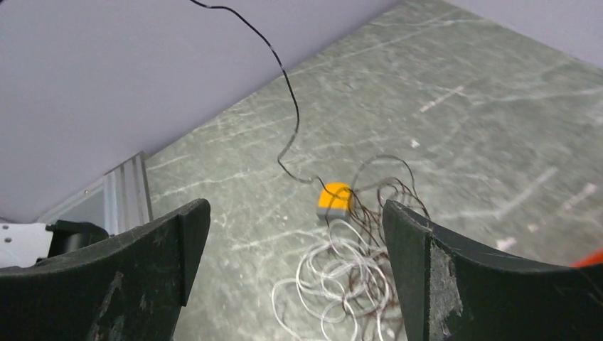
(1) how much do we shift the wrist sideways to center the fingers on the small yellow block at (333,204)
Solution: right 4 cm
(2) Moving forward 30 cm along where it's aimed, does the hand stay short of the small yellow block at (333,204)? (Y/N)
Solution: N
